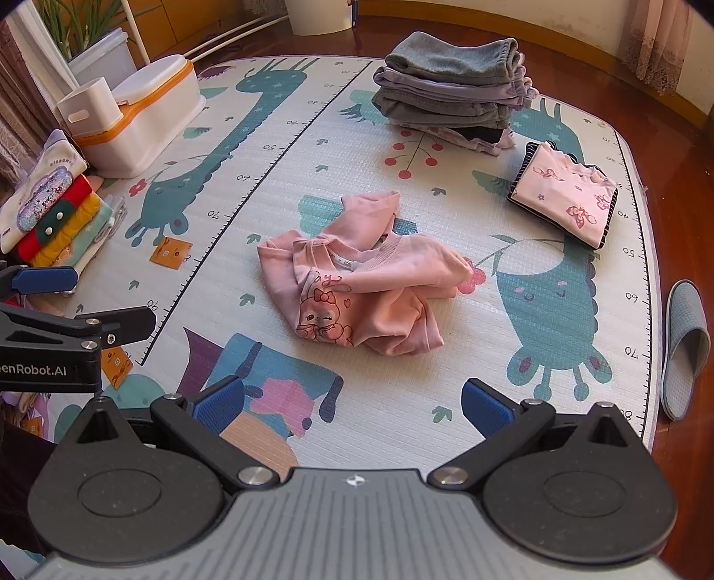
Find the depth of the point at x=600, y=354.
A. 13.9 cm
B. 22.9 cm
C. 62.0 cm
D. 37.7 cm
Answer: D. 37.7 cm
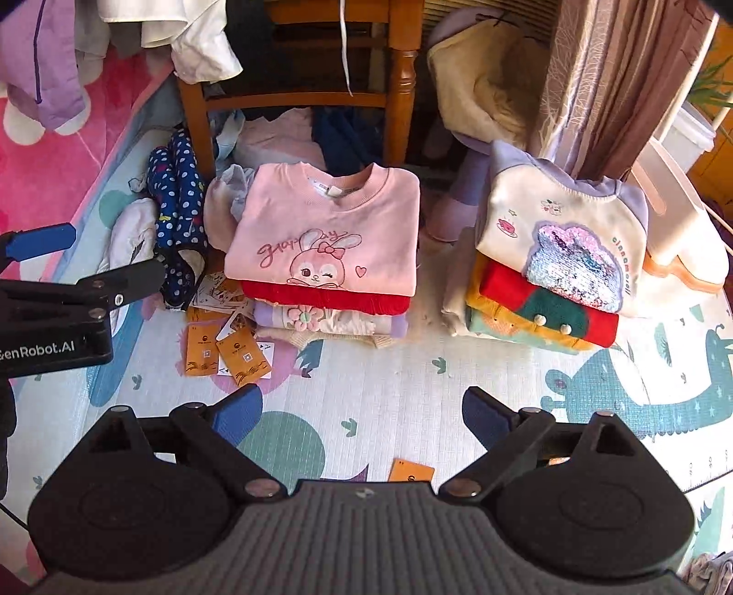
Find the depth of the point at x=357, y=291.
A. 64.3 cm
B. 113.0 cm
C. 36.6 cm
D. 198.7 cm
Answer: C. 36.6 cm
